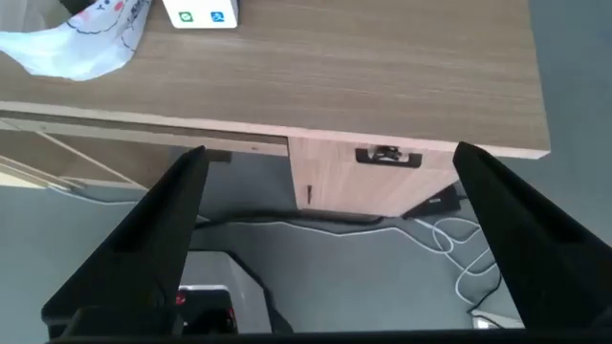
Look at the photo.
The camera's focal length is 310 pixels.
Prompt: The spot at pixel (174,138) or the spot at pixel (464,262), farther from camera? Answer in a sentence.
Response: Of the spot at pixel (174,138) and the spot at pixel (464,262), the more remote from the camera is the spot at pixel (464,262).

Prompt: The spot at pixel (419,200) or the spot at pixel (37,110), farther from camera? Answer in a sentence.
Response: Of the spot at pixel (419,200) and the spot at pixel (37,110), the more remote from the camera is the spot at pixel (419,200).

Prompt: The spot at pixel (73,137) or the spot at pixel (497,120), farther from camera? Answer in a sentence.
Response: Of the spot at pixel (73,137) and the spot at pixel (497,120), the more remote from the camera is the spot at pixel (73,137).

Prompt: camera to the spot at pixel (121,31) distance pls
Use cm. No need to be exact. Answer in a sentence.
Response: The spot at pixel (121,31) appears at a camera distance of 40 cm.

